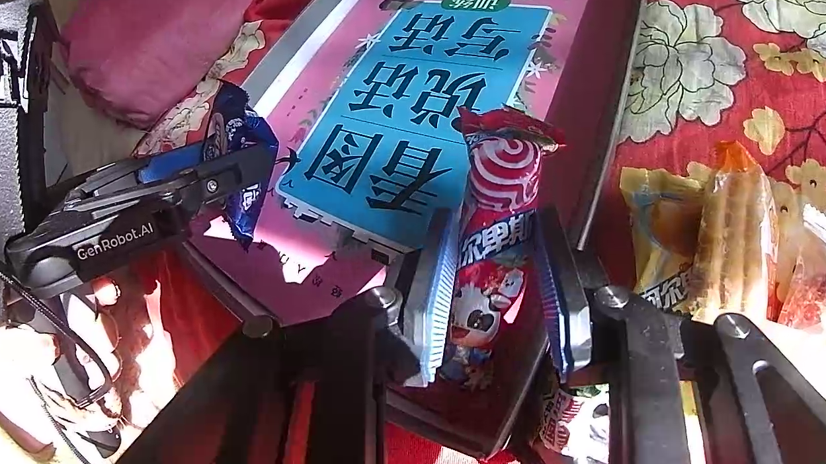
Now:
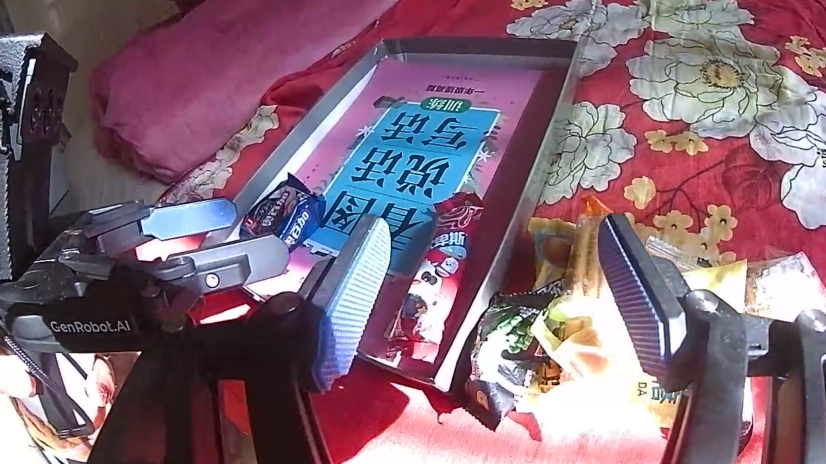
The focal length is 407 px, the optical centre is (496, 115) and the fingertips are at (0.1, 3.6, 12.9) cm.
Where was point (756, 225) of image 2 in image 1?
out of view
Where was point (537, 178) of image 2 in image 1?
[623, 101]
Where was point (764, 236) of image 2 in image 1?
out of view
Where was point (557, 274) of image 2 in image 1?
[674, 266]
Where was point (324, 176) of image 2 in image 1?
[313, 104]
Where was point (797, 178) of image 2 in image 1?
out of view
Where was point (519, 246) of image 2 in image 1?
[604, 208]
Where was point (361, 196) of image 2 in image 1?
[362, 132]
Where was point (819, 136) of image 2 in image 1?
out of view
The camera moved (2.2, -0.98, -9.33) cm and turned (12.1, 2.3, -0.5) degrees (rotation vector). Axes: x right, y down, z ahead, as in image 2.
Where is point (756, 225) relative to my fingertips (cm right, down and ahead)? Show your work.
Same point in image 1: out of view, so can't triangulate
Estimated depth: about 20.3 cm
Right of the camera: about 15.8 cm
Down from the camera: about 6.7 cm
From the fingertips = (right, down, depth) - fingertips = (15.8, 6.7, 20.3) - (0.1, 3.6, 12.9) = (15.7, 3.1, 7.4) cm
Between the fingers? no
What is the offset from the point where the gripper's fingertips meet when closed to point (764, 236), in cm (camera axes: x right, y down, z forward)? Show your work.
Same point in image 1: out of view, so can't triangulate
Estimated depth: about 19.8 cm
Right of the camera: about 16.1 cm
Down from the camera: about 7.3 cm
From the fingertips = (right, down, depth) - fingertips = (16.1, 7.3, 19.8) - (0.1, 3.6, 12.9) = (16.0, 3.7, 6.9) cm
Between the fingers? no
